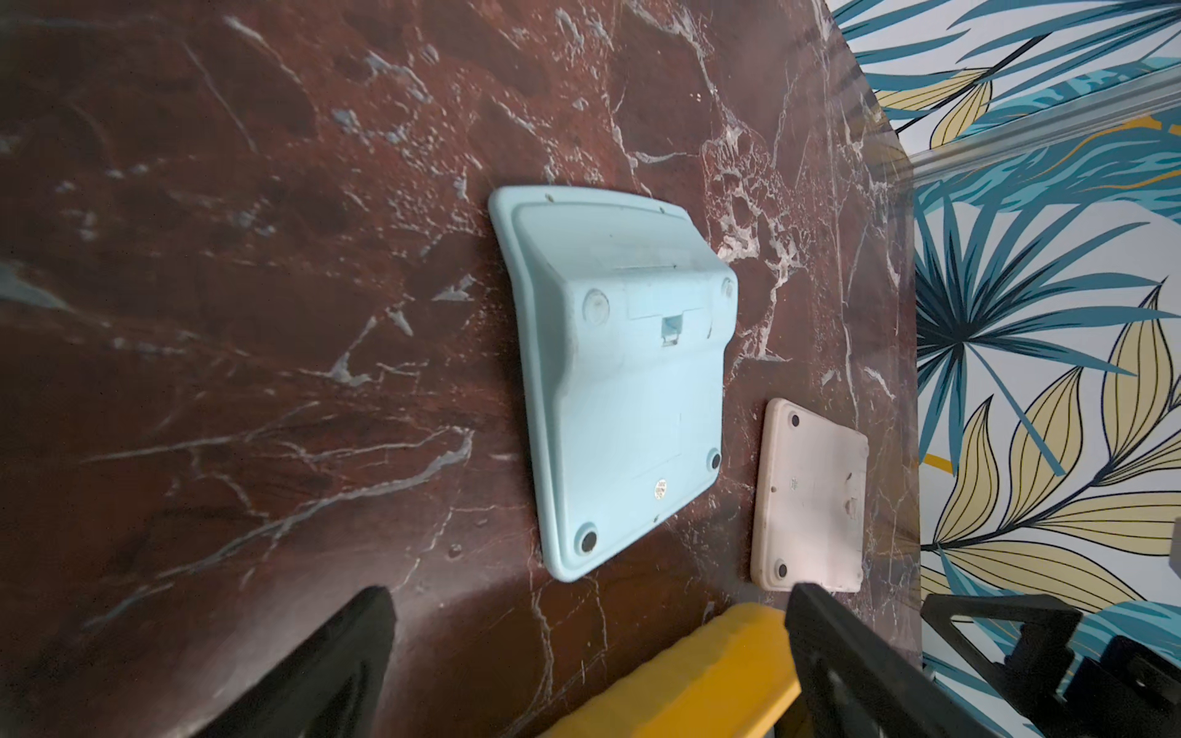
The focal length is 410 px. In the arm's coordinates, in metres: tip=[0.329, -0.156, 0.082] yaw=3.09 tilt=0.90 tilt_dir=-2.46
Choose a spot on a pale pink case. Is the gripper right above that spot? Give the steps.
Pale pink case: pixel (809, 498)
Spot straight below the gripper: (458, 535)
Offset right in the image ≈ 0.248 m
Offset up in the image ≈ -0.020 m (measured parallel to the ground, though from here the point appears above the landing spot)
Image right, in the arm's axes = (cos(yaw), sin(yaw)) = (cos(3.09), sin(3.09)) = (-0.999, 0.052)
Image up, in the arm's axes = (-sin(yaw), cos(yaw)) = (-0.052, -0.999)
Move = offset right · image right + offset up · image up = 0.248 · (-0.999, 0.052) + (-0.020) · (-0.052, -0.999) = (-0.247, 0.033) m
New position = tip + move = (0.329, -0.156) + (-0.247, 0.033) = (0.082, -0.123) m
Length of the move = √((-0.247)² + 0.033²) = 0.249 m
Lined up (within 0.02 m)? 0.249 ≥ 0.02, so no
